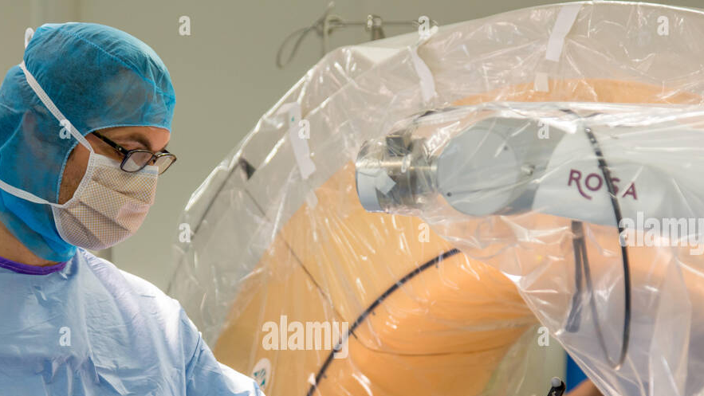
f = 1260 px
How long would a straight line from the blue surgical cap at (88,106) to the white surgical mask at (95,193) be in feet?
Answer:
0.4 ft.
When you look at this photo, can you tell me which of the two, the black cable at (623,258) or the white surgical mask, is positioned farther away from the camera that took it?
Answer:
The white surgical mask.
Point (108,202) vs point (416,74): is the first one nearer the camera? Return a boolean.
Answer:
True
